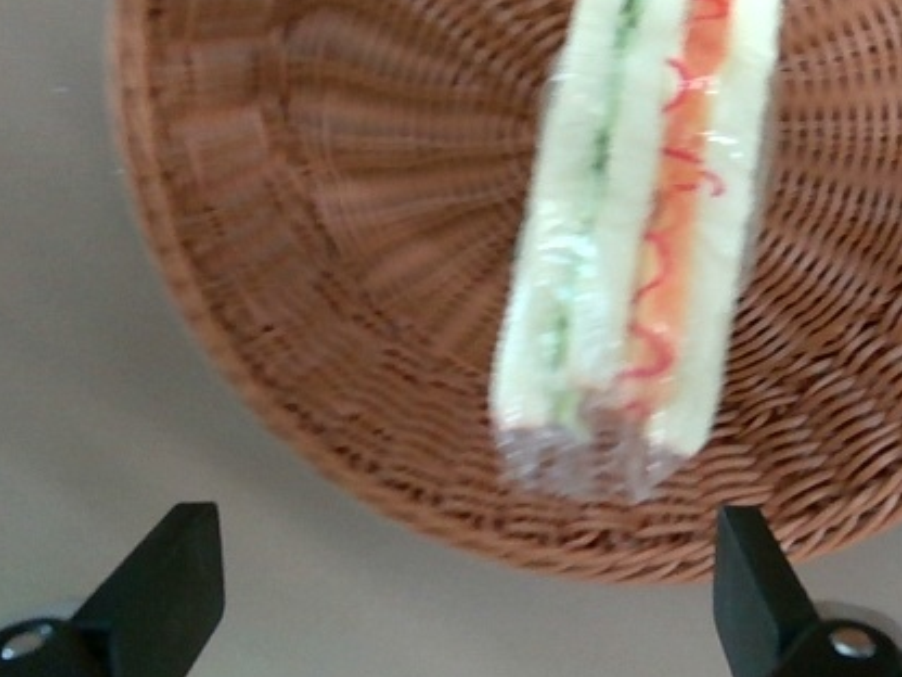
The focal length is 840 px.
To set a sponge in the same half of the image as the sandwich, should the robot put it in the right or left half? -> right
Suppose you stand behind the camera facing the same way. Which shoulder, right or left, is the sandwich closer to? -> right
